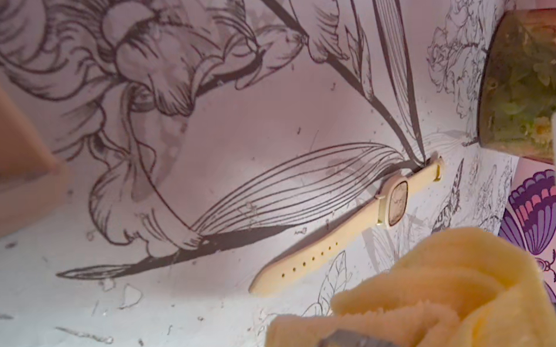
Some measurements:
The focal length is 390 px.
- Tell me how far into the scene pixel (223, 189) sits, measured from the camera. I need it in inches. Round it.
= 6
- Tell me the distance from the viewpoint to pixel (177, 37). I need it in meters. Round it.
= 0.13
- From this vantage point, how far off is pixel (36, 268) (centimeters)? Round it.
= 11
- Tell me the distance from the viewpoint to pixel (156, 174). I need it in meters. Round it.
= 0.13
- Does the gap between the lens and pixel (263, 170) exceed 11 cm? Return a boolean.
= true
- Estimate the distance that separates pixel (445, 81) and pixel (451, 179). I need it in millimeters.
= 106
